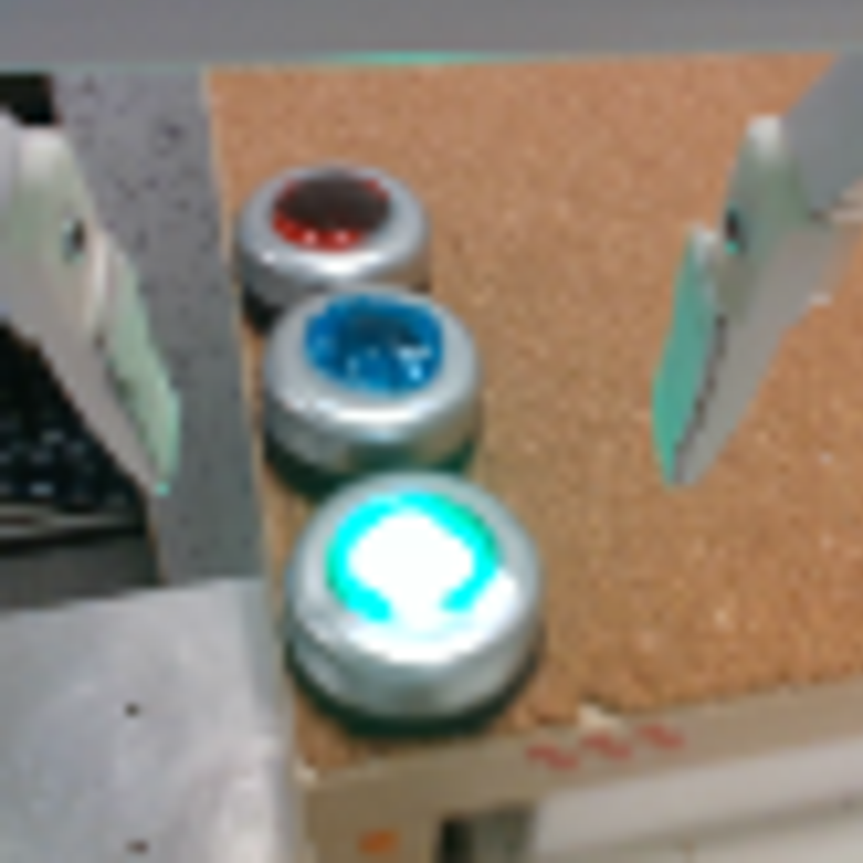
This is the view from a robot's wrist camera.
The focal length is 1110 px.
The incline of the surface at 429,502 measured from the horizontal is 15°.
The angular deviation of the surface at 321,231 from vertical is 84°.
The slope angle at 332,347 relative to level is 17°.
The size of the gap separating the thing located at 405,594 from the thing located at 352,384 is 15 mm.
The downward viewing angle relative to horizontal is 47°.
